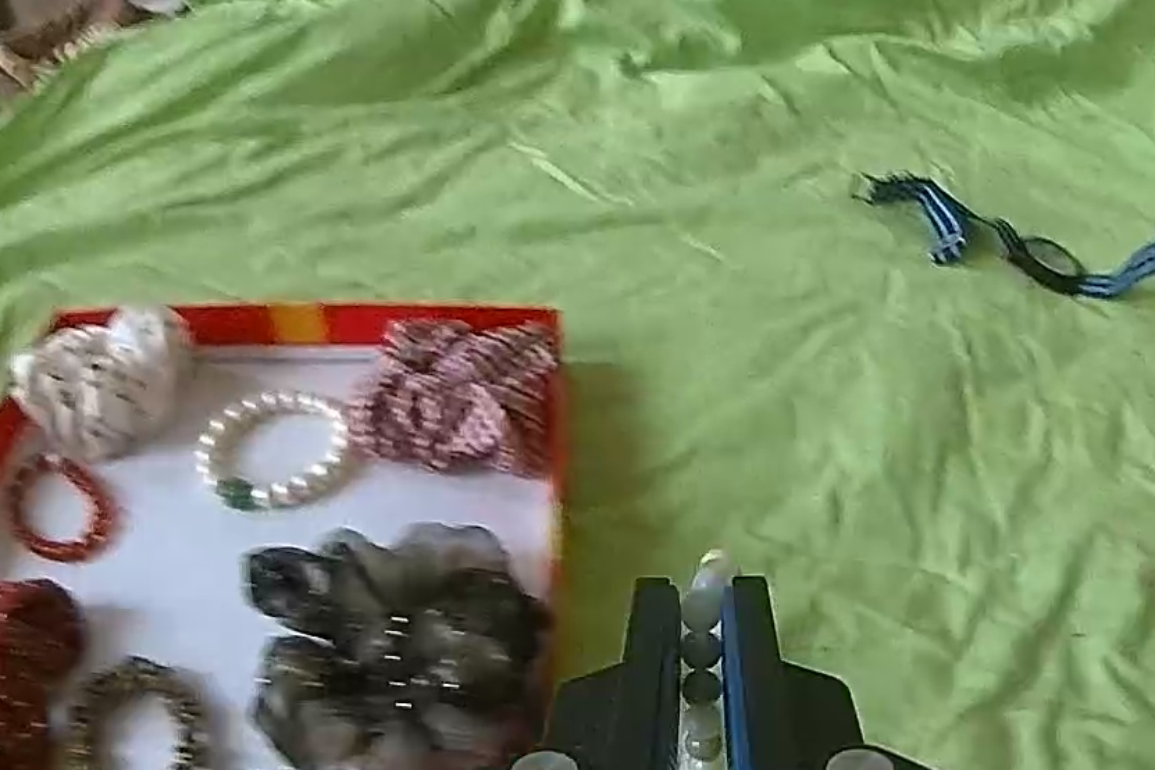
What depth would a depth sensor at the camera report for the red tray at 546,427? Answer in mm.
328 mm
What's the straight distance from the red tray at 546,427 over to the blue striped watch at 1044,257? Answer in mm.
309 mm
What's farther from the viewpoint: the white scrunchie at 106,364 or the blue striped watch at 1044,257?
the blue striped watch
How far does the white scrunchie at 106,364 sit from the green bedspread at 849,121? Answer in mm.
475 mm
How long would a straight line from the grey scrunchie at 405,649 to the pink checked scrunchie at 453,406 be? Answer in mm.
117 mm
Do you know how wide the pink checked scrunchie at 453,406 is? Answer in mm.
77 mm
